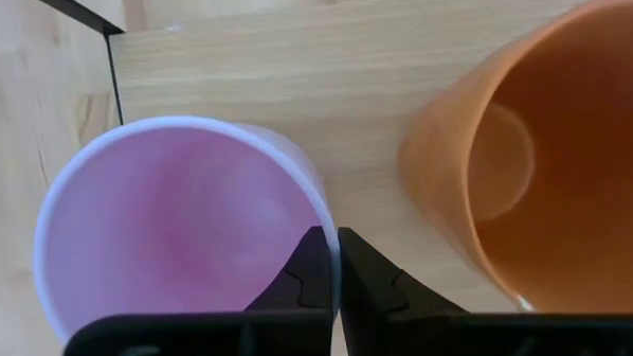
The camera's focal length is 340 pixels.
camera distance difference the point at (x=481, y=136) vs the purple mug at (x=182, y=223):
0.037 m.
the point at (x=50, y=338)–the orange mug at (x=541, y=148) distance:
0.345 m.
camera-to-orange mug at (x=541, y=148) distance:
0.175 m.
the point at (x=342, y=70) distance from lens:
0.181 m.
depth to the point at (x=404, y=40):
0.180 m.
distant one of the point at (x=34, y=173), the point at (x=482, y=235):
The point at (x=34, y=173).
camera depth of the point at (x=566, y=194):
0.154 m.
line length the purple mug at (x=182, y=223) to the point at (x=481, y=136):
0.154 m.
